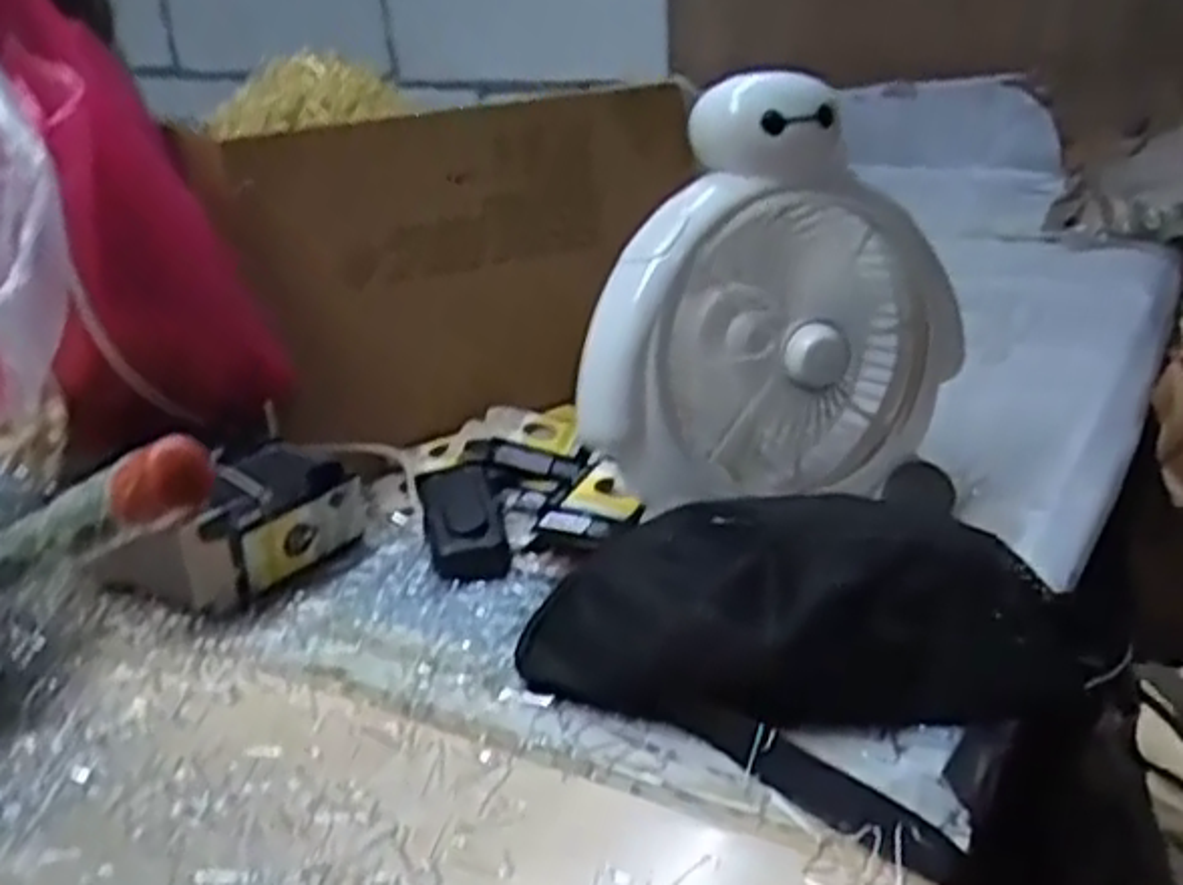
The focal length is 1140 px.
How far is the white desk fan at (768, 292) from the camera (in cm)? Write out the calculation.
Edges: (768, 70), (768, 497)
True span ≈ 26.8 cm
Span in the image = 497 - 70 = 427 px
Depth = focal length · true span / span in the image = 1140 · 26.8 / 427 = 71.6 cm
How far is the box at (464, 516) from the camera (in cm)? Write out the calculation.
Edges: (453, 466), (476, 581)
True span ≈ 7.7 cm
Span in the image = √((476 - 453)² + (581 - 466)²) = 117 px
Depth = focal length · true span / span in the image = 1140 · 7.7 / 117 = 75.0 cm
